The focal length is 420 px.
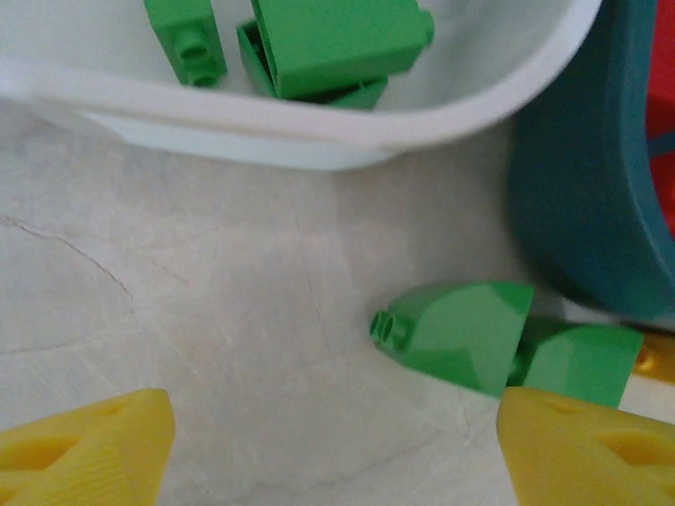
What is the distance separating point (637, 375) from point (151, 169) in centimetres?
18.2

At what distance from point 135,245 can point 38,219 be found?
1.17 inches

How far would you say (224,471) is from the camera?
127 millimetres

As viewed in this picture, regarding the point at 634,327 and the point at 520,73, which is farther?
the point at 634,327

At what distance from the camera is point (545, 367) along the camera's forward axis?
11.0cm

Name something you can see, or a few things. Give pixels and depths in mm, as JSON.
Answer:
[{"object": "white tub", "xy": [316, 122], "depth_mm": 71}, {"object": "table", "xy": [211, 296], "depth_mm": 131}]

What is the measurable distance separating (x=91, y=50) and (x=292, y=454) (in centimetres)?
14.3

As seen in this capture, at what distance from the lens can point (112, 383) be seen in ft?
0.410

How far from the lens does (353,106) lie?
11.7cm

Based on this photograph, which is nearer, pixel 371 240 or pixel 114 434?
pixel 114 434

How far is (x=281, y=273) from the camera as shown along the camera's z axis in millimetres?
134

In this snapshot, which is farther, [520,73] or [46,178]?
[46,178]

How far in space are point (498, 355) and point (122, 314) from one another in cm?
11.0

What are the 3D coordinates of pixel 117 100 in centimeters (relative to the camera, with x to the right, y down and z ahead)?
(-3.5, -2.5, 6.8)

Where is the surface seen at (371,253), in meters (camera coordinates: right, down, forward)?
(0.013, 0.000, 0.138)

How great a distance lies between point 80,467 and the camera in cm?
6.1

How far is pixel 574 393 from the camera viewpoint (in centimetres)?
11.1

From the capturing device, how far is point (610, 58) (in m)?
0.083
